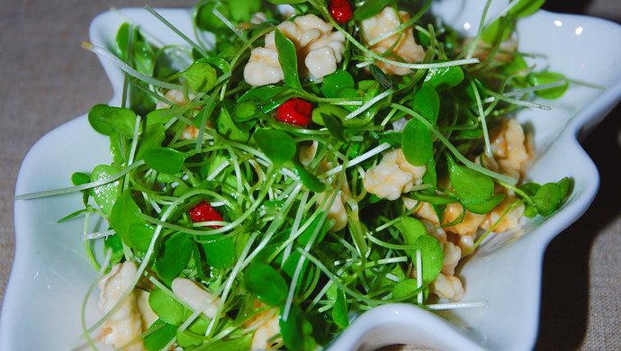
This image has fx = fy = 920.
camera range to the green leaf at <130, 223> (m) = 0.252
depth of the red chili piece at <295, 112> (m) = 0.255
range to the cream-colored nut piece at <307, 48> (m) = 0.266
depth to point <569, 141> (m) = 0.266
